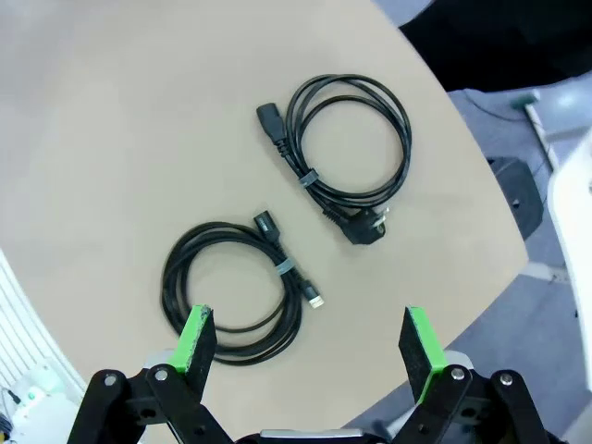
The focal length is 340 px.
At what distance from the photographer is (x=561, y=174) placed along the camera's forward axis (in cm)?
43.6

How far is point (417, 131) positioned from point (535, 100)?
1381 millimetres

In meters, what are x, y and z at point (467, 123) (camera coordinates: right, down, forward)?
(0.782, -0.489, 1.348)

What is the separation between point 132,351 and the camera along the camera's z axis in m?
0.346

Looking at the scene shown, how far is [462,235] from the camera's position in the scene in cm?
39.9

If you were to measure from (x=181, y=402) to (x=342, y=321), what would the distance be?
12.57 inches

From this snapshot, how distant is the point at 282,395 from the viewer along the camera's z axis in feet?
1.230

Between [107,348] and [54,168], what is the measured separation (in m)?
0.226

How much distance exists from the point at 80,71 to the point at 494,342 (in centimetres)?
184.4

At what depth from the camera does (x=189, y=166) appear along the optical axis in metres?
0.348

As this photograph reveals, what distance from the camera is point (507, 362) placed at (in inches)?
57.04

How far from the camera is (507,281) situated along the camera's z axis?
0.416 metres

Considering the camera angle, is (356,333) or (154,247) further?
(356,333)

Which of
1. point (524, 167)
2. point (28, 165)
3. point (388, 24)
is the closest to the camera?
point (28, 165)

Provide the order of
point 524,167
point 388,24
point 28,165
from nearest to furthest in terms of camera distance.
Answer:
point 28,165
point 388,24
point 524,167

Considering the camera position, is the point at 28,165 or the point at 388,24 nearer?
the point at 28,165

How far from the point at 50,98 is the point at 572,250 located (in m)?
0.827

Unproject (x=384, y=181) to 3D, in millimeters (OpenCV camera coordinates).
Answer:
(102, -56, 379)

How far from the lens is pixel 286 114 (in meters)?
0.360

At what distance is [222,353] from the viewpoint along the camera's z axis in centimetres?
34.7

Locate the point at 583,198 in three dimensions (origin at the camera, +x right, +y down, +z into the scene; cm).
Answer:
(51.8, -5.7, 44.5)

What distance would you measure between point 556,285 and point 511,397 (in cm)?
199.8
